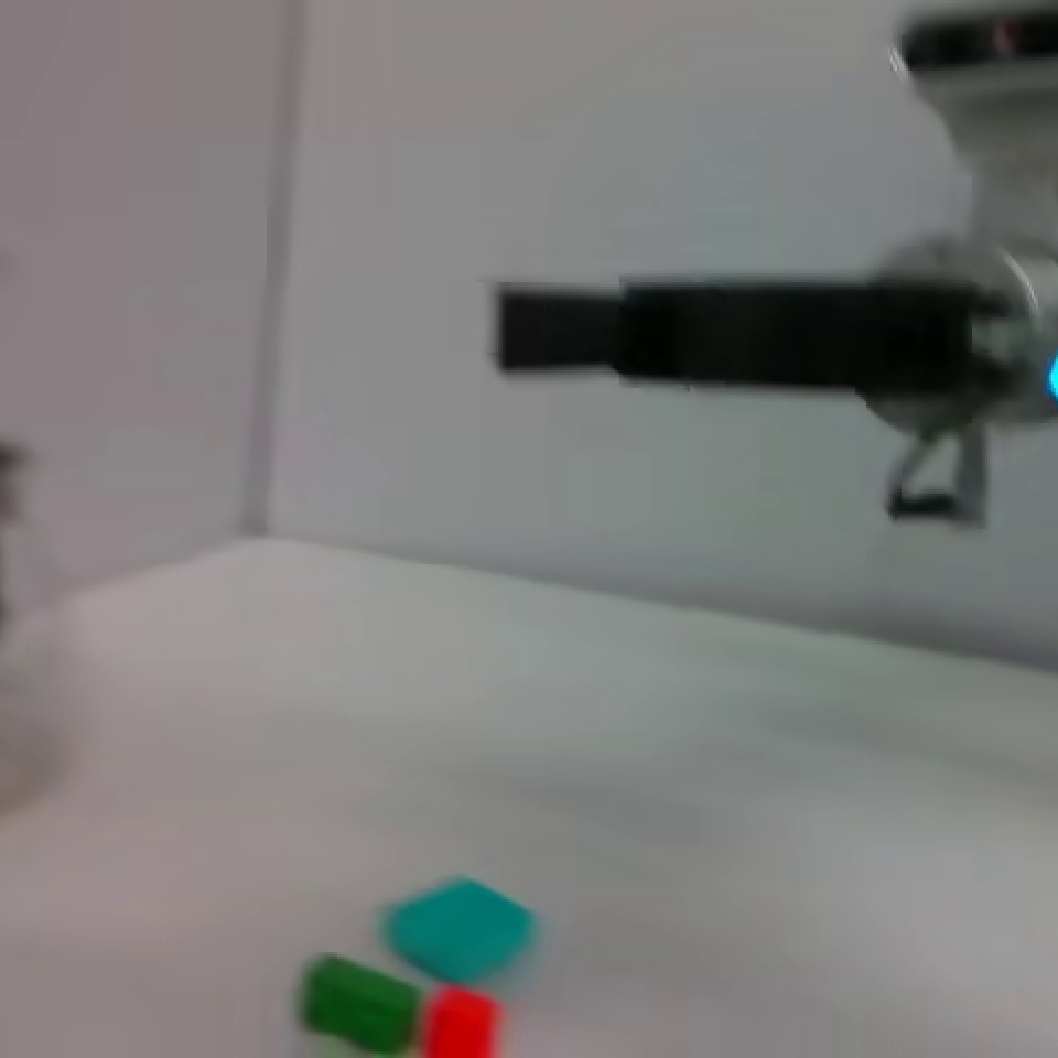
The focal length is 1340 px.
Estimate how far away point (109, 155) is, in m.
0.646
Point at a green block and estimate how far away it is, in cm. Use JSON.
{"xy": [353, 1003], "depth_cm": 34.8}
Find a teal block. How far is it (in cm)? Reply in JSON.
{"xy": [461, 931], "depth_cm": 38.9}
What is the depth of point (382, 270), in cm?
82.0
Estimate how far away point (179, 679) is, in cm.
59.5
